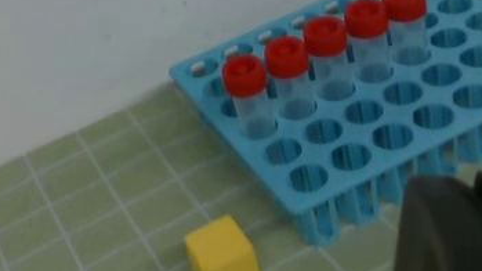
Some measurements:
With a gradient filter shading the upper part of the frame, which of the close red cap near (285, 53) or the yellow cube near (220, 250) receives heavier shading?
the close red cap
Sweeping a ruler's edge top-to-bottom across the picture, which object does it meet first, the yellow cube near (220, 250) or the close red cap near (285, 53)?
the close red cap
